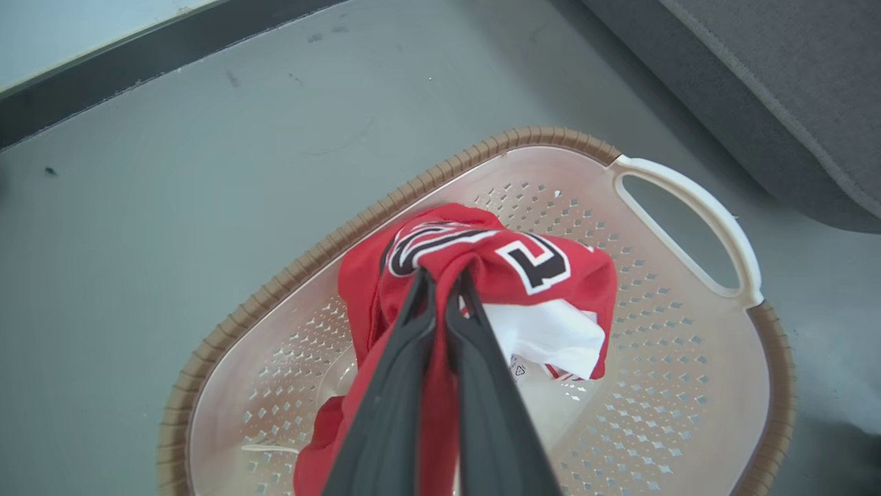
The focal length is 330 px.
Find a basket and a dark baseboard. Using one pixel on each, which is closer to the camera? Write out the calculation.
Basket: pixel (674, 428), depth ≈ 21.7 cm
Dark baseboard: pixel (179, 42), depth ≈ 36.1 cm
Depths: 21.7 < 36.1
Answer: basket
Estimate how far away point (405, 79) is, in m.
0.41
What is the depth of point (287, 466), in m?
0.20
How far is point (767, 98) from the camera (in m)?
0.27
